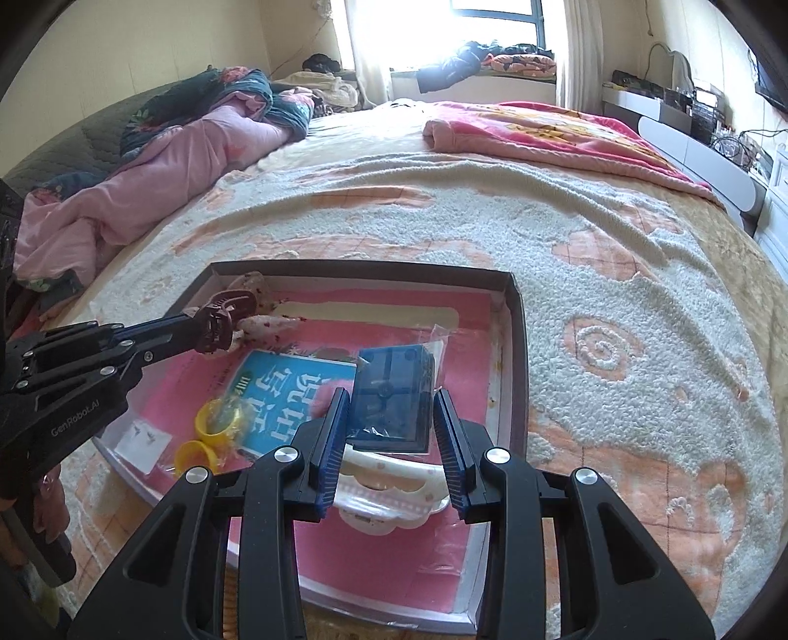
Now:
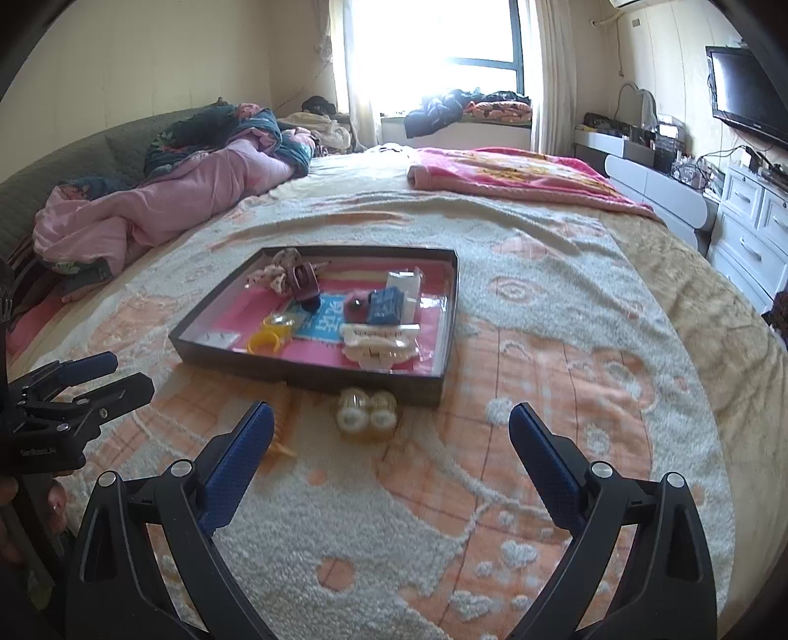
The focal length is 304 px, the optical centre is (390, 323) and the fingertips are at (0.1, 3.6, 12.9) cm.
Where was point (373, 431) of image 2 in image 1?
out of view
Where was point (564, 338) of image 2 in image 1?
[670, 453]
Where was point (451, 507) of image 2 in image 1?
out of view
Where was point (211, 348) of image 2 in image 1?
[130, 469]
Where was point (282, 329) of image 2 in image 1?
[220, 437]
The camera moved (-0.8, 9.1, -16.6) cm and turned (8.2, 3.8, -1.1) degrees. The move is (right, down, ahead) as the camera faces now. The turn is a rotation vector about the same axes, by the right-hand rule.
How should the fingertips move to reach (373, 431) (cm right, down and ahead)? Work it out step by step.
Same point in image 1: out of view, so can't triangulate
Depth by eye ≈ 21.1 cm
Right of the camera ≈ -1.3 cm
Down from the camera ≈ 7.9 cm
Offset = (right, down, depth) - fingertips = (-1.3, 7.9, 21.1) - (0.1, 3.6, 12.9) = (-1.4, 4.3, 8.2) cm
Between the fingers? no
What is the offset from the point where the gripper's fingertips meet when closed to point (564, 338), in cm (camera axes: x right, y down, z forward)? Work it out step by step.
Same point in image 1: (670, 453)
Lens distortion: too large to triangulate
Depth by eye ≈ 28.5 cm
Right of the camera ≈ 18.5 cm
Down from the camera ≈ 1.7 cm
Offset = (right, down, depth) - fingertips = (18.5, 1.7, 28.5) - (0.1, 3.6, 12.9) = (18.4, -1.9, 15.6) cm
Between the fingers? no
